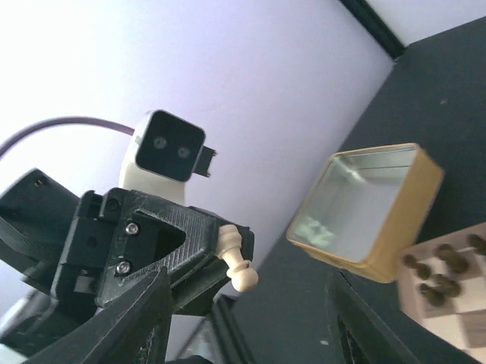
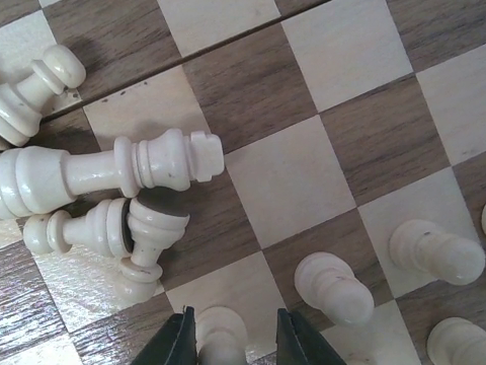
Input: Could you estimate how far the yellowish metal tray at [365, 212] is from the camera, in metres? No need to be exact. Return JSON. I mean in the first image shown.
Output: {"result_m": 0.47}
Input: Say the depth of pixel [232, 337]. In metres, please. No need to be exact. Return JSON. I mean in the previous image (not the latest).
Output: {"result_m": 0.56}
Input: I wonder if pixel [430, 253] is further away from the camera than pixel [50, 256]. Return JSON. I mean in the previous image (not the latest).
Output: {"result": true}
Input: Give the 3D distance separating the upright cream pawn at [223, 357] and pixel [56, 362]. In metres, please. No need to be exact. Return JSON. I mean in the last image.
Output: {"result_m": 0.06}
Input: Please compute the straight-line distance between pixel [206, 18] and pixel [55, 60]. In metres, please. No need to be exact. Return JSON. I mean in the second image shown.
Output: {"result_m": 0.04}
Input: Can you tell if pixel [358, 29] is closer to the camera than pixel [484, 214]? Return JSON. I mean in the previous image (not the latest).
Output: {"result": false}
